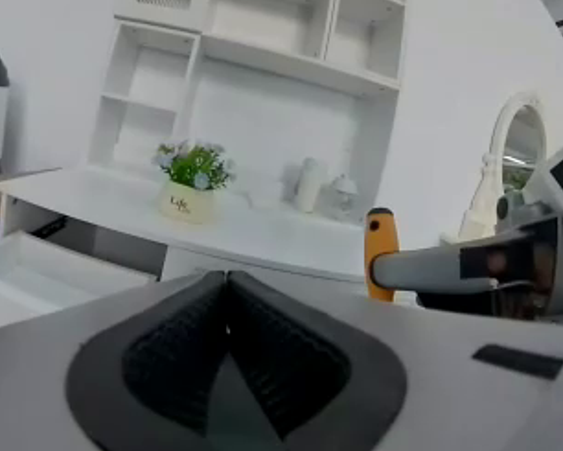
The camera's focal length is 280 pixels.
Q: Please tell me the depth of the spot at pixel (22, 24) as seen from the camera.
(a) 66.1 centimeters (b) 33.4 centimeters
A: (a) 66.1 centimeters
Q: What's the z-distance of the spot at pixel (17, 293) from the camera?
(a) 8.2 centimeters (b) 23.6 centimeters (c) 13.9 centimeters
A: (b) 23.6 centimeters
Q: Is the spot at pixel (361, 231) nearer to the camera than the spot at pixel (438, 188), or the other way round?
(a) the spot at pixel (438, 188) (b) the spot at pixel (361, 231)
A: (b) the spot at pixel (361, 231)
